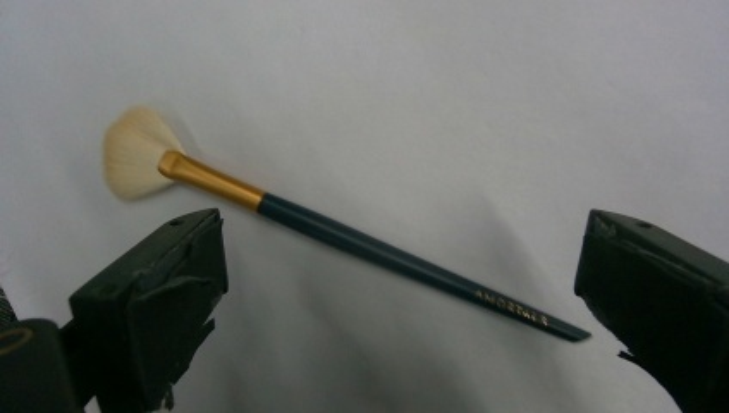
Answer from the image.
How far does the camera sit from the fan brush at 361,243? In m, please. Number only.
0.12
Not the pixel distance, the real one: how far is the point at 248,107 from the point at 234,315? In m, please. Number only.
0.07
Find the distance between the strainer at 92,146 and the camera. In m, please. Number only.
not in view
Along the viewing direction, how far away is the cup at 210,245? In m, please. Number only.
not in frame
